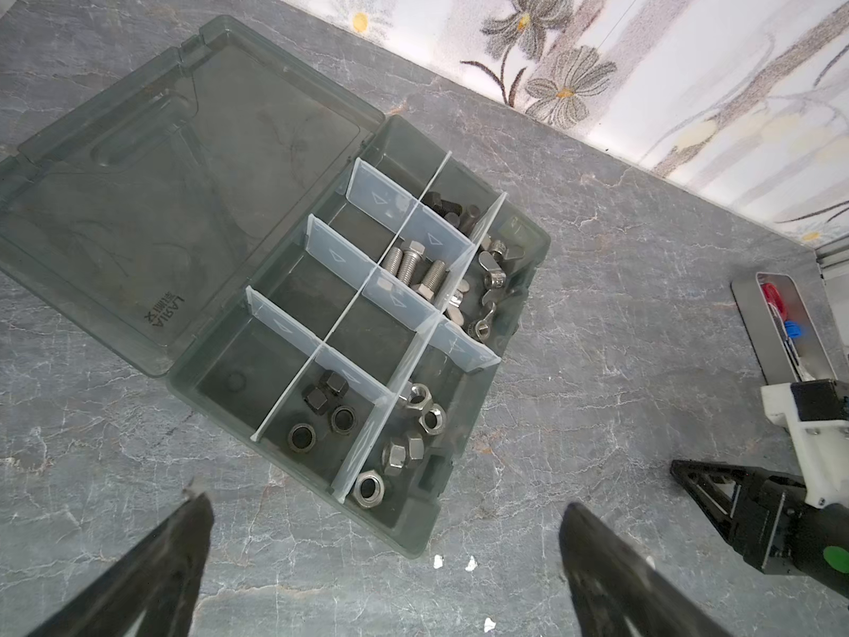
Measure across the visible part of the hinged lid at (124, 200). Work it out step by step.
Physical span: about 31.2 cm
Edge pixels: (42, 298), (261, 37)
Span in the image = sqrt((261 - 42)^2 + (298 - 37)^2) = 341 px
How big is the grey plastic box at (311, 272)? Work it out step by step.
Physical span: about 40.5 cm
Edge pixels: (76, 108), (485, 394)
Span in the image = sqrt((485 - 76)^2 + (394 - 108)^2) = 499 px
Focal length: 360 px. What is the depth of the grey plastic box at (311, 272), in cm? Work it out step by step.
Distance from the camera = focal length * physical span / span in the image = 360 * 40.5 / 499 = 29.2 cm
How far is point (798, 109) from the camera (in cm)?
46.2
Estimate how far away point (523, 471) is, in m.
0.33
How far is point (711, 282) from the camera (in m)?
0.49
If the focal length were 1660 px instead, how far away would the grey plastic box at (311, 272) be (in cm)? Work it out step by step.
Distance from the camera = focal length * physical span / span in the image = 1660 * 40.5 / 499 = 134.7 cm
